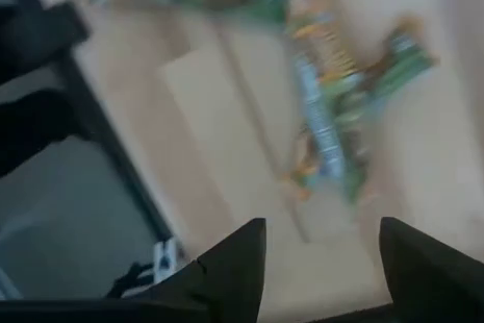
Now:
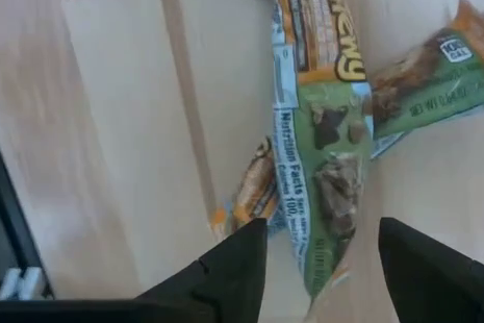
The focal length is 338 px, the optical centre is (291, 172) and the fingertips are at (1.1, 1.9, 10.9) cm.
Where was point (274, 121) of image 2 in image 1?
[307, 108]
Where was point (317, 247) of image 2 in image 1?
[349, 173]
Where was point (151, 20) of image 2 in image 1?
[219, 67]
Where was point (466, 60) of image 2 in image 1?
[405, 50]
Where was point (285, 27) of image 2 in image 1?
[304, 58]
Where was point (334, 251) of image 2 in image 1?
[359, 174]
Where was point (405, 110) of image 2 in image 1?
[381, 84]
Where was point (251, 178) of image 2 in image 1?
[301, 144]
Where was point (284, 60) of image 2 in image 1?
[307, 73]
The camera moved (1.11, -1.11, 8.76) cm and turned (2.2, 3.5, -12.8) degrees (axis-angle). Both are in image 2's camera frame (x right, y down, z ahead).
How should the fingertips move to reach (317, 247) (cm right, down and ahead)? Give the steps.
Match in image 1: (349, 173)
Lens distortion: small
Without the rotation = (349, 173) rotated by (-2.2, -3.5, 12.8) degrees = (325, 196)
Parallax in y = 196 − 247 = -51 px
Pixels from centre = 196 − 172 = 24 px
Depth = (focal length × move down − pixels from centre × move ahead) ÷ parallax = (338 × (-1.11) − 24 × 8.76) ÷ (-51) = (-375.18 − 210.24) ÷ (-51) = -585.42 ÷ (-51) = 11.5 cm
Right of the camera = (x − centre x) × depth ÷ focal length = (317 − 291) × 11.5 ÷ 338 = 0.9 cm
Down from the camera = (y − centre y) × depth ÷ focal length = (247 − 172) × 11.5 ÷ 338 = 2.6 cm
Offset = (right, down, depth) − fingertips = (0.9, 2.6, 11.5) − (1.1, 1.9, 10.9) = (-0.2, 0.7, 0.6) cm
Between the fingers? yes
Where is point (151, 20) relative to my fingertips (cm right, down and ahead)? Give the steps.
Match in image 1: (219, 67)
Lens distortion: small
Without the rotation = (219, 67) rotated by (-2.2, -3.5, 12.8) degrees = (222, 64)
Parallax in x = 222 − 151 = 71 px
Pixels from centre = 222 − 291 = -69 px
Depth = (focal length × move right − pixels from centre × move ahead) ÷ parallax = (338 × 1.11 − (-69) × 8.76) ÷ 71 = (375.18 − (-604.44)) ÷ 71 = 979.62 ÷ 71 = 13.8 cm
Right of the camera = (x − centre x) × depth ÷ focal length = (151 − 291) × 13.8 ÷ 338 = -5.7 cm
Down from the camera = (y − centre y) × depth ÷ focal length = (20 − 172) × 13.8 ÷ 338 = -6.2 cm
Offset = (right, down, depth) − fingertips = (-5.7, -6.2, 13.8) − (1.1, 1.9, 10.9) = (-6.8, -8.1, 2.9) cm
Between the fingers? no
